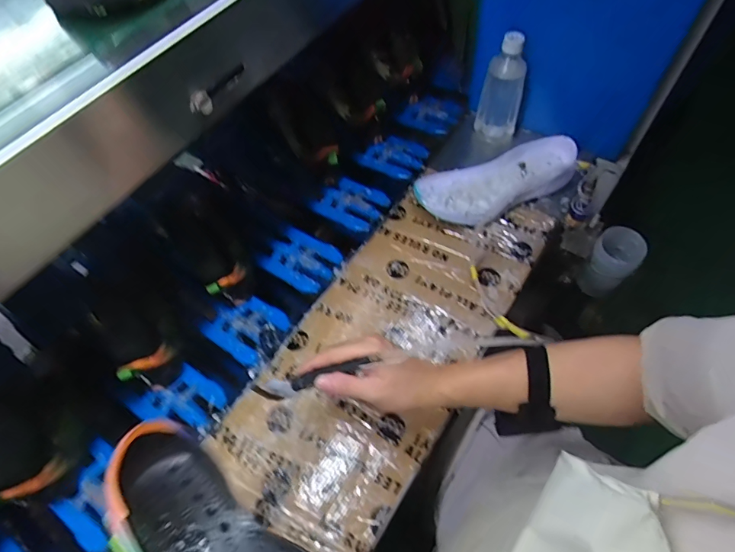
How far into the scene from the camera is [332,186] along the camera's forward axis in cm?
79.9

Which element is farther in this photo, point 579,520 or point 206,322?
point 206,322

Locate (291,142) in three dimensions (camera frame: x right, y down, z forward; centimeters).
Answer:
(-14.2, -25.0, 81.3)

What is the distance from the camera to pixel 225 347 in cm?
65.8

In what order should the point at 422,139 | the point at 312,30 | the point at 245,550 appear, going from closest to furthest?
the point at 245,550 → the point at 312,30 → the point at 422,139

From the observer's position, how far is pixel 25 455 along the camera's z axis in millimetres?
507

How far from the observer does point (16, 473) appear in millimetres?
493

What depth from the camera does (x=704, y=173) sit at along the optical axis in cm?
106.3

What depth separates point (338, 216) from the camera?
784mm

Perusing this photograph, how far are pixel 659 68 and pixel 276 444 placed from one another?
0.749m

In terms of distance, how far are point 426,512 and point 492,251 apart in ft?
1.324

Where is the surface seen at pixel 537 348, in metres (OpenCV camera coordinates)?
(0.183, 0.078, 0.469)

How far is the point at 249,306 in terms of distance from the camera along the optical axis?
2.255 ft

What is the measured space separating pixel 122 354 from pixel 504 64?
27.32 inches

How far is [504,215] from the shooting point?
695mm

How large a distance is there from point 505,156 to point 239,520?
62.9cm

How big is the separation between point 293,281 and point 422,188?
0.256m

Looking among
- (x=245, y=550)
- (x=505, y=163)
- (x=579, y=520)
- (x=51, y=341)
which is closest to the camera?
(x=579, y=520)

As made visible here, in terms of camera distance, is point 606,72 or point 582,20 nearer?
point 582,20

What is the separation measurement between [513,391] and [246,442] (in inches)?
12.90

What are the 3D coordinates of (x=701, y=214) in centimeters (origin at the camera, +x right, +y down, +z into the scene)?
(85.1, -15.7, 111.0)

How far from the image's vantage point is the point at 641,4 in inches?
16.36

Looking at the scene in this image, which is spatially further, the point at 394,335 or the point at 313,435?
the point at 394,335
